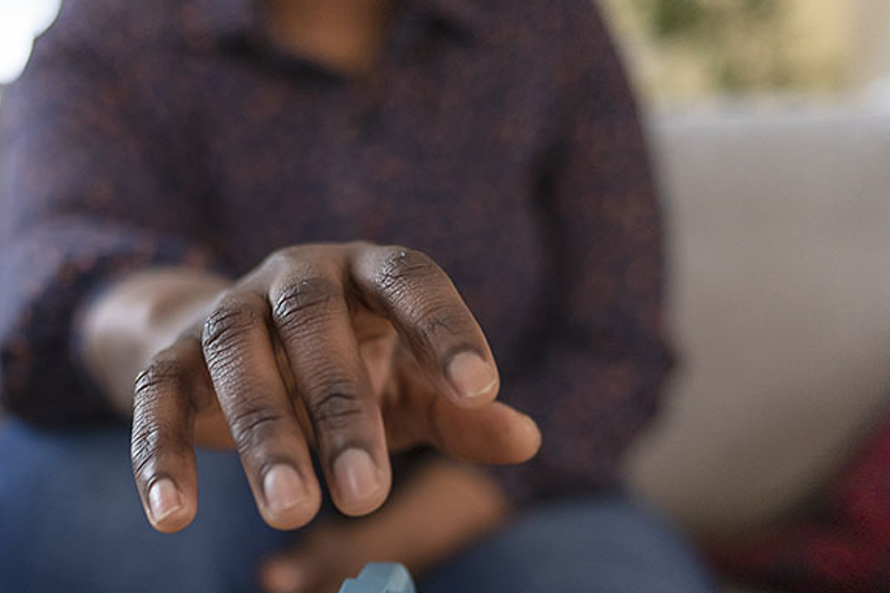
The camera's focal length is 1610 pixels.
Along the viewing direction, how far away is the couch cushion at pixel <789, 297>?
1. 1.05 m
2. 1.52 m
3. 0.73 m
2
